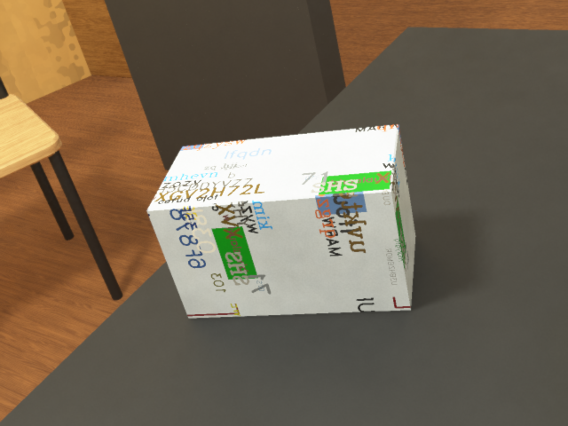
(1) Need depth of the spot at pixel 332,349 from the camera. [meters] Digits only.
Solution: 0.377
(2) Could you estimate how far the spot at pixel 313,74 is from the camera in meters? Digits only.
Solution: 1.840
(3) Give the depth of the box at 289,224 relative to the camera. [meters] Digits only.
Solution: 0.368
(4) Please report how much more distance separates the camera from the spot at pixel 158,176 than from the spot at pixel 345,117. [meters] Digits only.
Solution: 1.808
